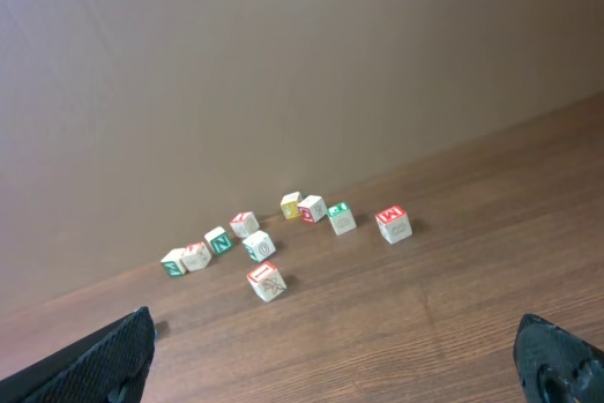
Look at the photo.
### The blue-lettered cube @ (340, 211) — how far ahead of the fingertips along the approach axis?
About 0.38 metres along the axis.

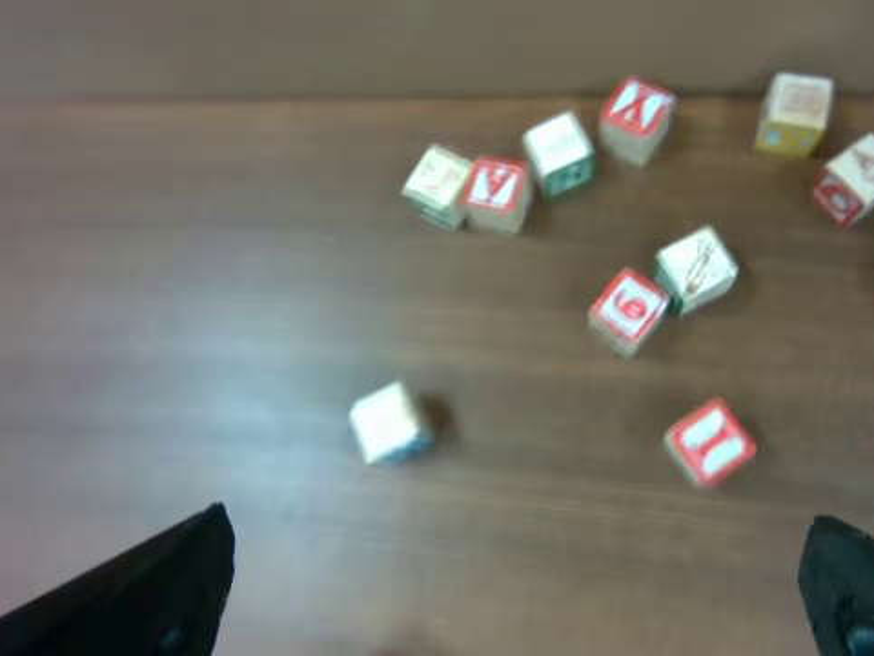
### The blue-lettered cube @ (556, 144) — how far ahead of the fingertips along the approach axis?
About 0.27 metres along the axis.

